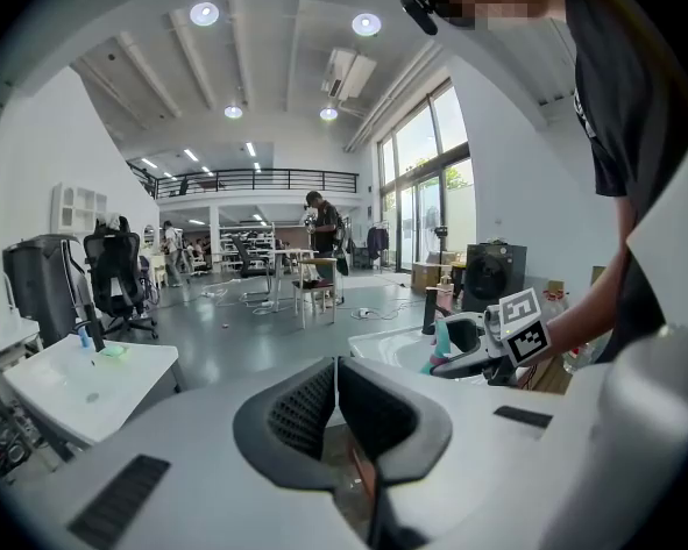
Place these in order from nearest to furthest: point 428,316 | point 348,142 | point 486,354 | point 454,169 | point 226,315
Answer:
point 486,354
point 428,316
point 226,315
point 454,169
point 348,142

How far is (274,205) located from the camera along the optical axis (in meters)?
5.759

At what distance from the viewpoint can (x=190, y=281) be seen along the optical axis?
3902 mm

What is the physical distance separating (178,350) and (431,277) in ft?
11.851

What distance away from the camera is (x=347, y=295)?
2.941 m

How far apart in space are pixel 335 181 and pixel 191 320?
652.9cm

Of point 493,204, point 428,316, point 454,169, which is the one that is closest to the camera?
point 428,316

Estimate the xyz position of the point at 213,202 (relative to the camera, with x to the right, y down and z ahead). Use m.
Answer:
(-4.477, -2.505, 4.939)

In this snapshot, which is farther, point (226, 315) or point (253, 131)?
point (253, 131)

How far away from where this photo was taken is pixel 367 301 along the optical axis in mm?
2655

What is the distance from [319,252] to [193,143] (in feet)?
23.948

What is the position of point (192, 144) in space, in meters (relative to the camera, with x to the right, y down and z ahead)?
(-5.646, -4.949, 4.364)

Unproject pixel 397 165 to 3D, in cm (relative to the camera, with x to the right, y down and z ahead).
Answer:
(168.3, -338.4, 483.6)

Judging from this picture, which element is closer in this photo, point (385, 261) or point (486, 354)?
point (486, 354)

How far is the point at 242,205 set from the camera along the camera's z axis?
5341 millimetres

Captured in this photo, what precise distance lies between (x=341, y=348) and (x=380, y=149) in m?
6.780

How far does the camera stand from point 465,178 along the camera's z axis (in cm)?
293.0

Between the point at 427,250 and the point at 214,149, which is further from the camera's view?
the point at 214,149

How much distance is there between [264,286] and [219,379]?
2.700 metres

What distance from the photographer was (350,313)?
2183 millimetres

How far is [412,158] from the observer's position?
4.212 m

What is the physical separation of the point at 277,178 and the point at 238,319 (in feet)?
19.047

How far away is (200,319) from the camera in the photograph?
71.38 inches
